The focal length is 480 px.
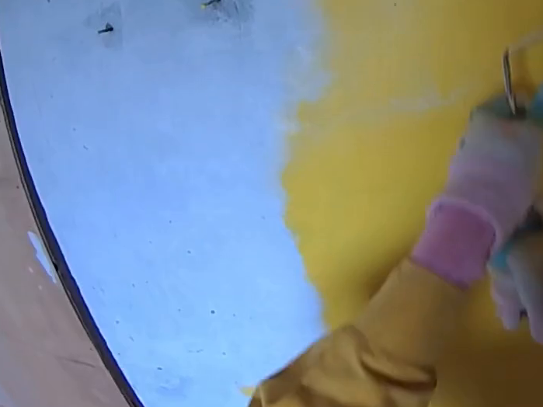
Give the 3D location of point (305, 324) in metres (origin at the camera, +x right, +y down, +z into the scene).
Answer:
(0.031, 0.135, 0.521)

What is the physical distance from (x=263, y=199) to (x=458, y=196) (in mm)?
219

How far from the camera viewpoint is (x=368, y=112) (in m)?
0.391

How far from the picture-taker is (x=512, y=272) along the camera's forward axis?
0.282 m

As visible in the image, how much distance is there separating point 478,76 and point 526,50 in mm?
47

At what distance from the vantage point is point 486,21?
1.086 ft

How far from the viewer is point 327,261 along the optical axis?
0.470 metres

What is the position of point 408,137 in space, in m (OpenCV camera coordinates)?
(0.117, -0.056, 0.394)

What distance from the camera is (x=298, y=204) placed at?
449 mm

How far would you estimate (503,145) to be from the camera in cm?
26.1

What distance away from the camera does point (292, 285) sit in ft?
1.629

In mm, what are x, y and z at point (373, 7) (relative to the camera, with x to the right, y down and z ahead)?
(78, -155, 350)

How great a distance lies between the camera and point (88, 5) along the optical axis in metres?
0.418

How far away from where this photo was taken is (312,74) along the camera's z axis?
391 millimetres
